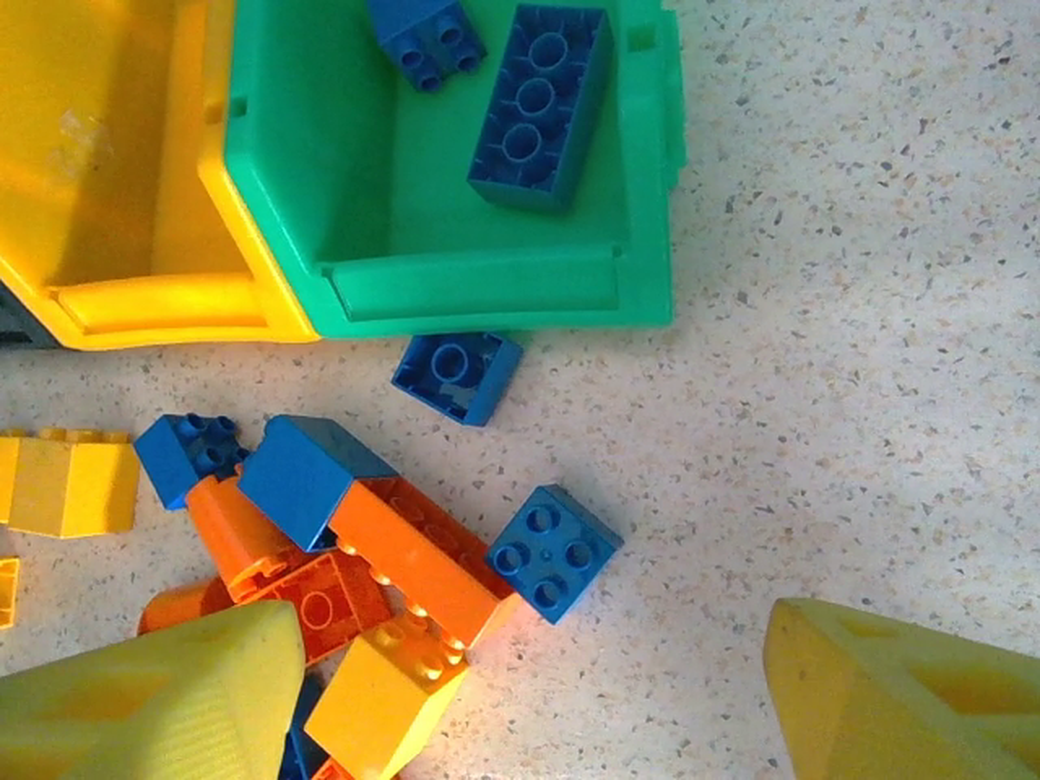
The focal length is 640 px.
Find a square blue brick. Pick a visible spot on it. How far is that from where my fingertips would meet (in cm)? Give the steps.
Where the fingertips would meet: at (531, 632), depth ~ 9.3 cm
Square blue brick: at (553, 554), depth ~ 20.0 cm
Forward = object depth - fingertip depth = 20.0 - 9.3 = 10.7 cm
Right of the fingertips ~ 0.8 cm
Down from the fingertips ~ 1.5 cm
Total distance = sqrt(forward**2 + right**2 + down**2) = sqrt(10.7**2 + 0.8**2 + 1.5**2) = 10.8 cm
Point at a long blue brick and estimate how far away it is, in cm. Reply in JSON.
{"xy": [537, 106], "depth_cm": 21.6}
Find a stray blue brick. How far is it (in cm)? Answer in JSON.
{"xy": [457, 374], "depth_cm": 21.9}
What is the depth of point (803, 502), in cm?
19.6
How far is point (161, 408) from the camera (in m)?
0.280
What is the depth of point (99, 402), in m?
0.292
